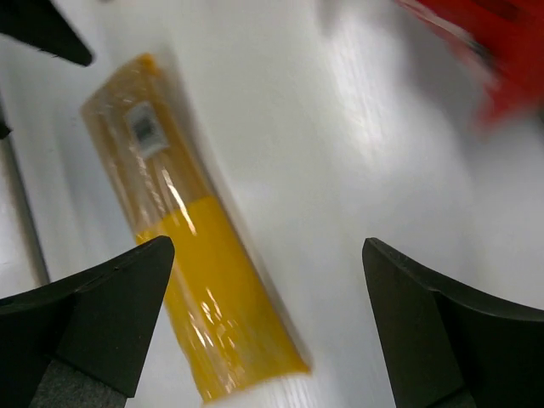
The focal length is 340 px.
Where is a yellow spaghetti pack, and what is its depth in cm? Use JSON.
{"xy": [236, 344], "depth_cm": 23.9}
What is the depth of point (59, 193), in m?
0.316
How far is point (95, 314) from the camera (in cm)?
8.9
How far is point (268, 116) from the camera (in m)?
0.249
